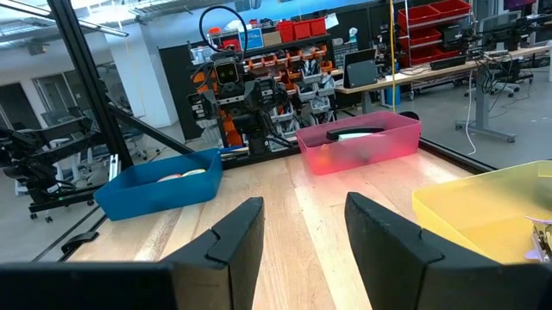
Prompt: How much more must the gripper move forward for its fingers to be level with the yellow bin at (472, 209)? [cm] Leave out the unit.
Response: 21.0

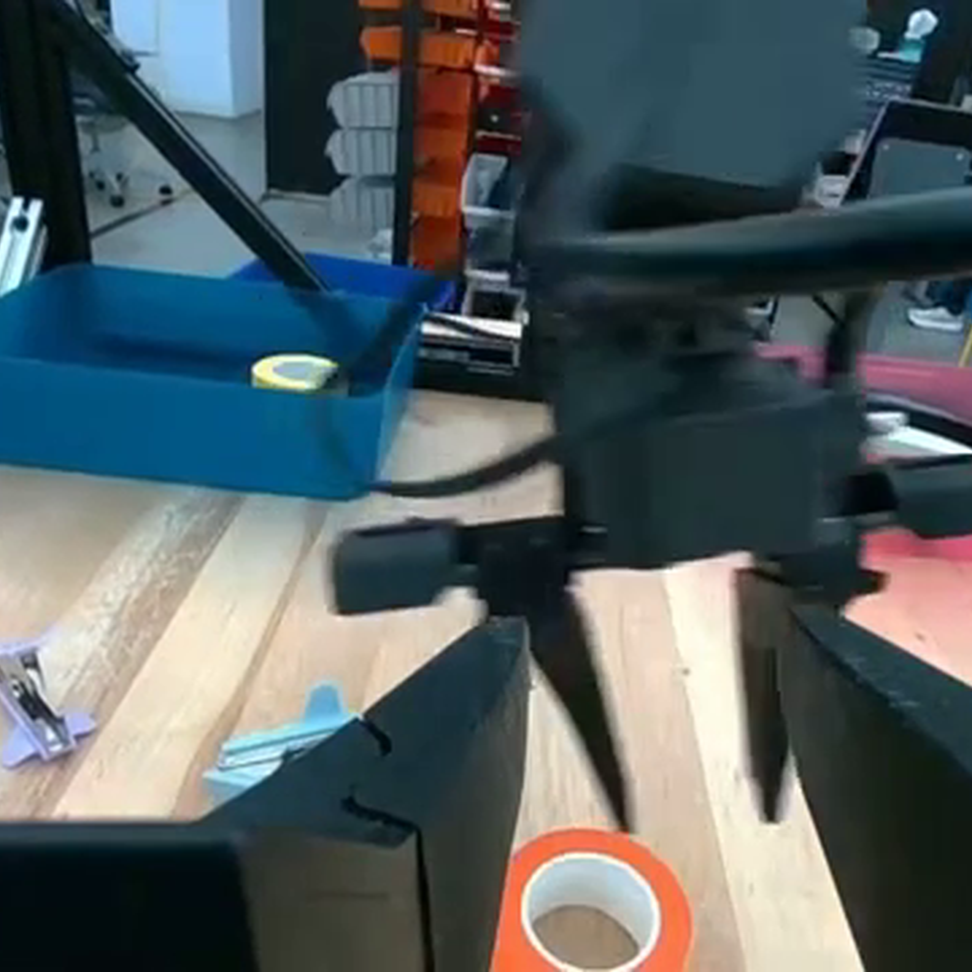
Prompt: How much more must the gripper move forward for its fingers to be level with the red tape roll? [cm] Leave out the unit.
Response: 12.8

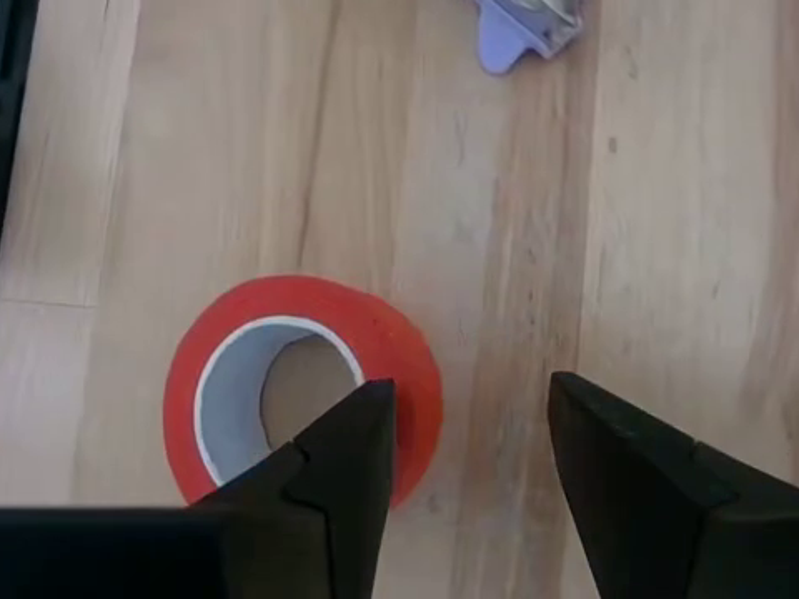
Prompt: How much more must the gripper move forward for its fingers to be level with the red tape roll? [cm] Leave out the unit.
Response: 0.7

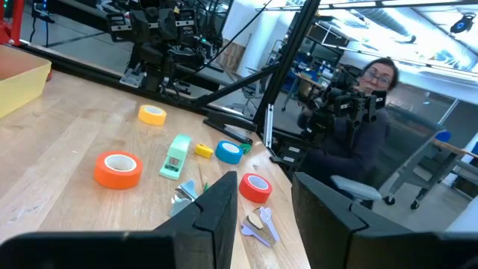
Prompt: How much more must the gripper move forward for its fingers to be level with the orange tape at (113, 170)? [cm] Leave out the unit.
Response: 19.6

